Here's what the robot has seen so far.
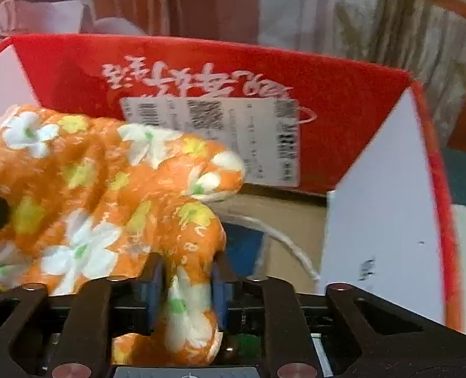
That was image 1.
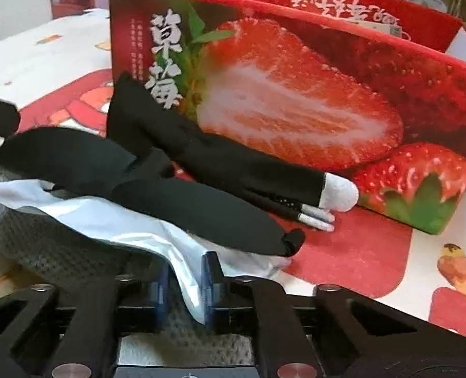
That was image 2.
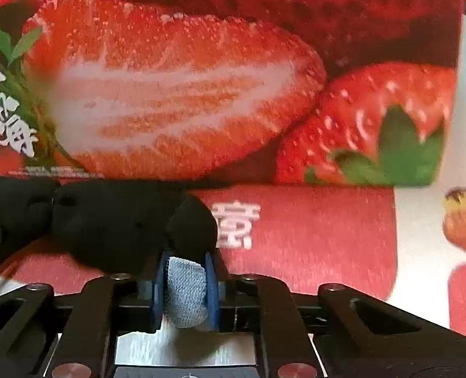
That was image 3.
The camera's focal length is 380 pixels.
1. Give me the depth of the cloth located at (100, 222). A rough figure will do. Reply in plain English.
The image puts the cloth located at (100, 222) at a depth of 179 mm.
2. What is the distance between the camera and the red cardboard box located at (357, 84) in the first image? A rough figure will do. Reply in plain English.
Relative to the camera, the red cardboard box located at (357, 84) in the first image sits at a depth of 227 mm.
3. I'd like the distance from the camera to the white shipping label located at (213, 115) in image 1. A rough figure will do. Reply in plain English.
By my estimate, the white shipping label located at (213, 115) in image 1 is 268 mm from the camera.
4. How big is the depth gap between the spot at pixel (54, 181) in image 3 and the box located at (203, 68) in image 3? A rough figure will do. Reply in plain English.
From the camera, the spot at pixel (54, 181) in image 3 is more distant than the box located at (203, 68) in image 3 by 32 mm.
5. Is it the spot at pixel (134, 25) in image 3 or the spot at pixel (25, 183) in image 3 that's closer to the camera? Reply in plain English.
Measured from the camera, the closer of the spot at pixel (134, 25) in image 3 and the spot at pixel (25, 183) in image 3 is the spot at pixel (134, 25) in image 3.
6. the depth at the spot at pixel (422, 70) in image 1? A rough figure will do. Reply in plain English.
The estimated depth of the spot at pixel (422, 70) in image 1 from the camera is 431 mm.
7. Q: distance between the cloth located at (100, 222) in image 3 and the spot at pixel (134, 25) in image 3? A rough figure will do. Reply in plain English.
The vector from the cloth located at (100, 222) in image 3 to the spot at pixel (134, 25) in image 3 has a length of 95 mm.
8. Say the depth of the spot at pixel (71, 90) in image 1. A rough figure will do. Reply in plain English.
The camera is separated from the spot at pixel (71, 90) in image 1 by 281 mm.
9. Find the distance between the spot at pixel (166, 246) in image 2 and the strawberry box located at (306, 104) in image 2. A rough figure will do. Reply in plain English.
The spot at pixel (166, 246) in image 2 and the strawberry box located at (306, 104) in image 2 sit about 167 mm from each other.
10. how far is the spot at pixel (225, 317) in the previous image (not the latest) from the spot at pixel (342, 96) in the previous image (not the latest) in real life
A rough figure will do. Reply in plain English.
distance from the spot at pixel (342, 96) in the previous image (not the latest) to the spot at pixel (225, 317) in the previous image (not the latest) is roughly 196 mm
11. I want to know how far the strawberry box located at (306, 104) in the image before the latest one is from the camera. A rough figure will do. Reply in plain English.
The camera's distance to the strawberry box located at (306, 104) in the image before the latest one comes out to 262 mm.
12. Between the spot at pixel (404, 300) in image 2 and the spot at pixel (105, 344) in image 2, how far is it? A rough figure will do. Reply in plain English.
The 3D distance between the spot at pixel (105, 344) in image 2 and the spot at pixel (404, 300) in image 2 comes to 217 mm.
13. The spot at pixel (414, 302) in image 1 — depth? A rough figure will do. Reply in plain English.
Looking through the camera, the spot at pixel (414, 302) in image 1 is about 141 mm away.
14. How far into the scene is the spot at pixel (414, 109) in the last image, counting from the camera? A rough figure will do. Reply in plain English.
The camera sees the spot at pixel (414, 109) in the last image at a depth of 157 mm.
